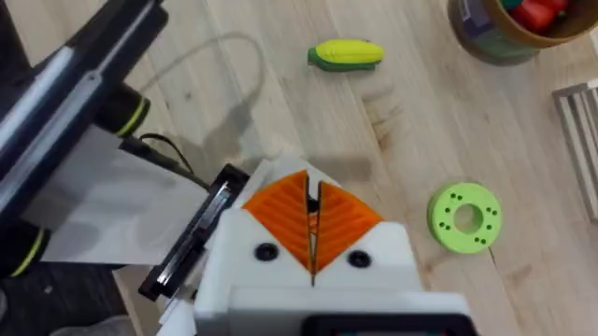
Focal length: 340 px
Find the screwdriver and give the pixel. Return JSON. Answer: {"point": null}
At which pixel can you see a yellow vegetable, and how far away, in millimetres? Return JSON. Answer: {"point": [346, 53], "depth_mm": 396}
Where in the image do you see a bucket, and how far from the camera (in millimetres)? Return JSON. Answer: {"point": [501, 34], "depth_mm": 366}
